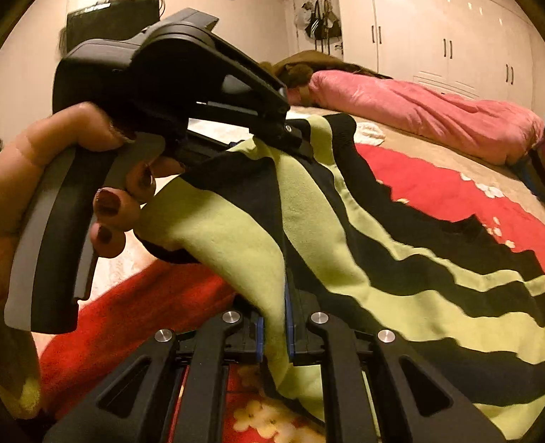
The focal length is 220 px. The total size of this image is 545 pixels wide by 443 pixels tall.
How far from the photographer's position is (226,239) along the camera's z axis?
8.8cm

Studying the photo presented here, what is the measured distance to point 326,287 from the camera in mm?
132

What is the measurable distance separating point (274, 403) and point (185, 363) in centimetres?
9.1

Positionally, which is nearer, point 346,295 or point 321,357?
point 321,357

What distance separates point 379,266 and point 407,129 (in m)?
0.594

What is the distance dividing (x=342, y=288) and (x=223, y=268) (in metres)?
0.087

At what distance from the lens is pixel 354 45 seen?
1.666 metres

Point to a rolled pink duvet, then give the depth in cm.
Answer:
(418, 108), 48.5 cm

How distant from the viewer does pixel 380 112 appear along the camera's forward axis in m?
0.580

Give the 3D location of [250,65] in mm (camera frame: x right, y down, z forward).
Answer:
(-11, -72, 81)

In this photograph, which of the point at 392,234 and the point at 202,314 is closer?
the point at 202,314

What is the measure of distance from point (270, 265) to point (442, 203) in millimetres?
290

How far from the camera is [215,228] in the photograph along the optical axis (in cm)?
8.9

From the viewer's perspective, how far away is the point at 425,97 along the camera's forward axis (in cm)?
49.5

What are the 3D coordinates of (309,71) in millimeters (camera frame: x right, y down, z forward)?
(158, -646, 764)

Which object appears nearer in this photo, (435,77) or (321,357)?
(321,357)

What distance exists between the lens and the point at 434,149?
446 millimetres

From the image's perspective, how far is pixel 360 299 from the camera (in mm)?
130
